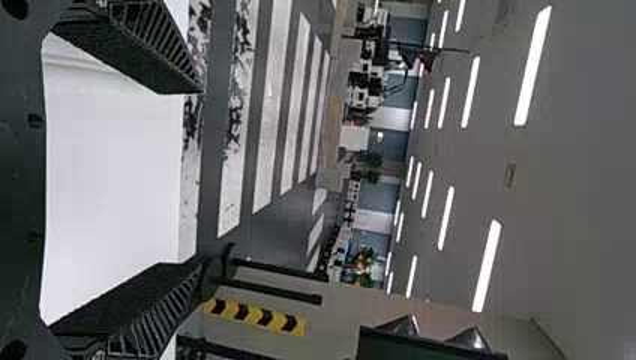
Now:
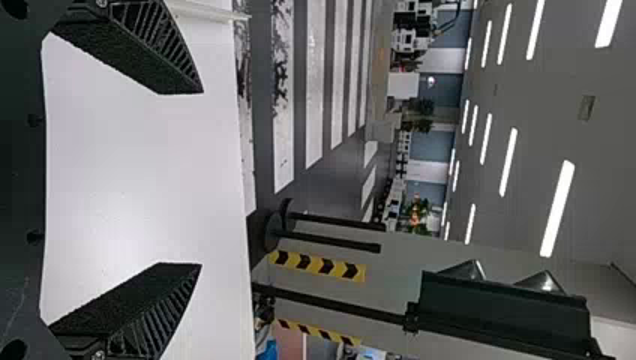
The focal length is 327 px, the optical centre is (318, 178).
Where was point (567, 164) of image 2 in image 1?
[495, 224]
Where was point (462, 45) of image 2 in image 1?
[409, 107]
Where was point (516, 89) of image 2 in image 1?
[453, 152]
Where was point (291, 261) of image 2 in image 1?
[228, 311]
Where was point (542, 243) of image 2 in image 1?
[474, 298]
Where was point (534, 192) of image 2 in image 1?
[468, 248]
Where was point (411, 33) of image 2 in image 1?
[364, 91]
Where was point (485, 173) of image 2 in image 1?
[426, 226]
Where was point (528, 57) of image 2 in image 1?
[463, 125]
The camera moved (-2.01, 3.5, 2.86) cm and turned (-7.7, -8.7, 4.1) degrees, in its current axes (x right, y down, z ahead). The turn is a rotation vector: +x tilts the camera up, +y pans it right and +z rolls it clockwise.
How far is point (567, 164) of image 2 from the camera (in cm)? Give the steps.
Same point in image 1: (495, 224)
Lens distortion: small
With the camera's turn undone = (495, 224) rotated by (7.7, 8.7, -4.1) degrees = (565, 166)
Shift in x = 565 - 567 = -2 px, too small to triangulate
Estimated depth: about 353.9 cm
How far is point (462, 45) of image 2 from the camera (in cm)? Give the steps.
Same point in image 1: (409, 107)
Lens distortion: small
With the camera's turn undone = (409, 107) rotated by (7.7, 8.7, -4.1) degrees = (463, 45)
Shift in x = 463 - 462 = 1 px, too small to triangulate
Estimated depth: about 1274.0 cm
